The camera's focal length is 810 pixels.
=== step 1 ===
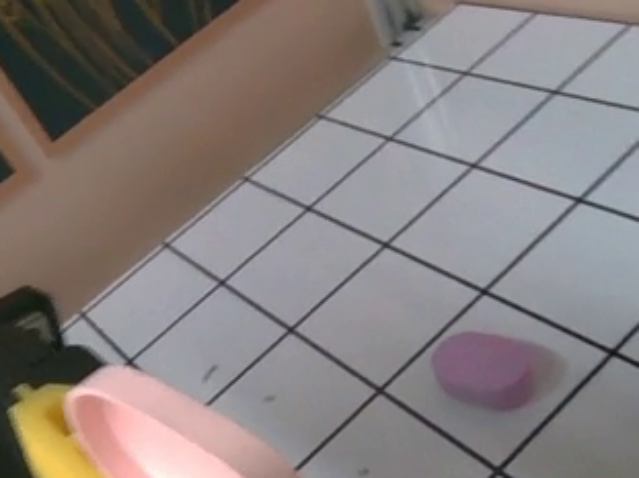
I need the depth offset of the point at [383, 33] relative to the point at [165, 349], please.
about 0.305 m
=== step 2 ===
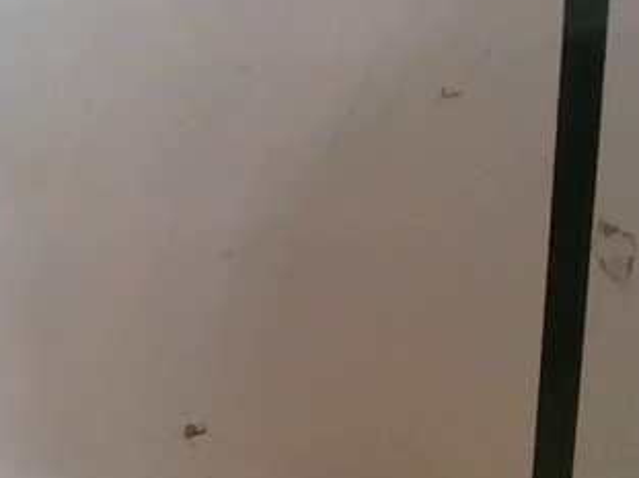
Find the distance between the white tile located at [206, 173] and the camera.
about 0.093 m
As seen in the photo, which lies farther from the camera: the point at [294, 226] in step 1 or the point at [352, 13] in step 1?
the point at [352, 13] in step 1
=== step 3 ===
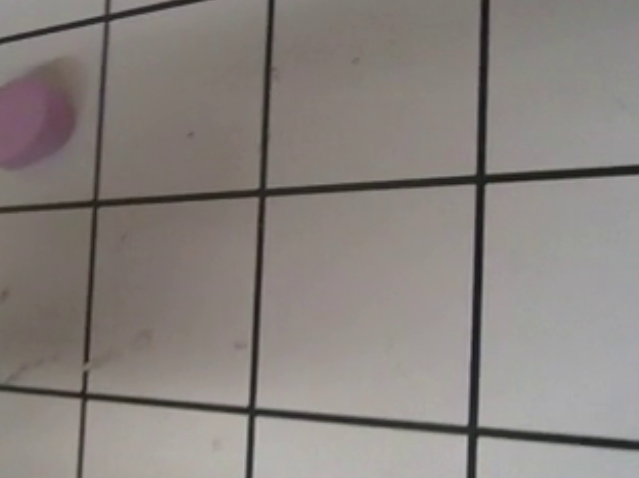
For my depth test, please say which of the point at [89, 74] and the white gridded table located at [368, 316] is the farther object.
the point at [89, 74]
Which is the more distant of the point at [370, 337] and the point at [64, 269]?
the point at [64, 269]
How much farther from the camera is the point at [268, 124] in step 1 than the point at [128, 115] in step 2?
0.780 m
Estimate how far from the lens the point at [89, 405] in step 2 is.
about 0.102 m
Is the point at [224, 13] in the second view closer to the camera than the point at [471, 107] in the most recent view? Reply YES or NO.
YES
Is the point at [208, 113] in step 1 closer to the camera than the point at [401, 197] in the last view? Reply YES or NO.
NO
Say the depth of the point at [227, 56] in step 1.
about 0.826 m
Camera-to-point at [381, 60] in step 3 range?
about 0.361 m
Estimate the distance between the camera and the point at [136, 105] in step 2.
about 0.095 m
